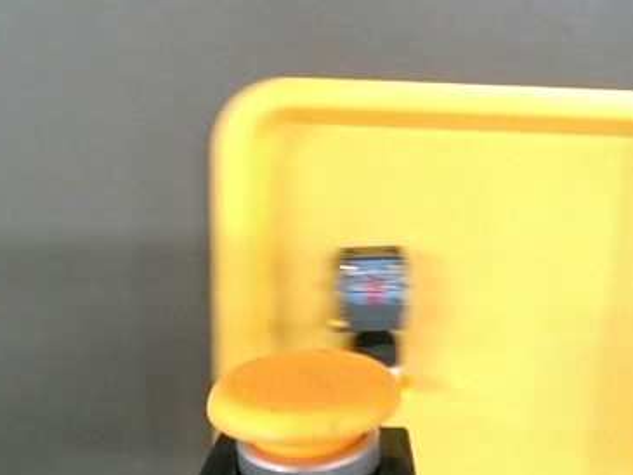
Camera-to-surface at column 141, row 139 range? (Unit: inches)

Approximately 14.3 inches.

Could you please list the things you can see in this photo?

There is a yellow tray on a grey surface, a small dark object with a blue and red face, and an orange rounded gripper tip.

What is the distance between the camera and the surface at column 456, row 65? (Unit: inches)

Approximately 13.6 inches.

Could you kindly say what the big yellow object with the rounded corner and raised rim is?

It is a tray.

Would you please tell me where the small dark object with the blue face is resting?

It is in the yellow tray.

the surface at column 184, row 172 or the yellow tray located at column 479, row 106 nearer to camera

The yellow tray located at column 479, row 106.

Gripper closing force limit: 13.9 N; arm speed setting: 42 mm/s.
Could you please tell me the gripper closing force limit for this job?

13.9 N

